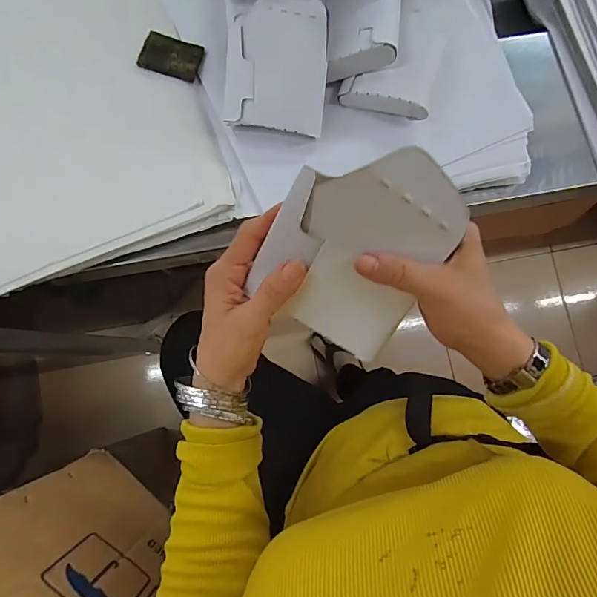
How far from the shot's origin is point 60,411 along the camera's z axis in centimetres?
121.2

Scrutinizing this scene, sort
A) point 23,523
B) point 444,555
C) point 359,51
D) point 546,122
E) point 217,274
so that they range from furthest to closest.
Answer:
1. point 546,122
2. point 359,51
3. point 23,523
4. point 217,274
5. point 444,555

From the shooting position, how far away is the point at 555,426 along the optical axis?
0.950ft

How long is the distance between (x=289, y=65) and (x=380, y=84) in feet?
0.361

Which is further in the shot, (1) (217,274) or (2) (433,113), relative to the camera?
(2) (433,113)

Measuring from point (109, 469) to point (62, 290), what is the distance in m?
0.791

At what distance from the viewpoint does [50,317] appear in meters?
1.157

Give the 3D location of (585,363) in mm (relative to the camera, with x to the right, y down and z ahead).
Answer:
(869, 197, 1252)

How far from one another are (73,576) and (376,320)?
33.9 cm

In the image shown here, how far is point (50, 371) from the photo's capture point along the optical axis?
118.7cm

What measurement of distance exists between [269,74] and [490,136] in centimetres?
28.2

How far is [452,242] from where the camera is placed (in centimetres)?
26.9

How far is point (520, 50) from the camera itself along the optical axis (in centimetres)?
56.4

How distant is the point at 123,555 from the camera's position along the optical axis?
0.422m

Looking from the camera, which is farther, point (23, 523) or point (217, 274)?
point (23, 523)

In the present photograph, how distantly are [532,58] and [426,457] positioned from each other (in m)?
0.557

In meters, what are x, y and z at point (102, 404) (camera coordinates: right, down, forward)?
(-0.562, 0.304, 1.243)

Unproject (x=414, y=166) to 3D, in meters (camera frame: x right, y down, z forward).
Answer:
(0.068, -0.077, 0.242)

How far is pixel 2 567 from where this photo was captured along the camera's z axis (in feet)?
1.145

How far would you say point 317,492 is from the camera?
418 millimetres

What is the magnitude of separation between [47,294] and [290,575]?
3.711ft

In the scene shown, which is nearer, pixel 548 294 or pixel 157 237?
pixel 157 237

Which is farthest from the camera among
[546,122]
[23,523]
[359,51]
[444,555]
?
[546,122]
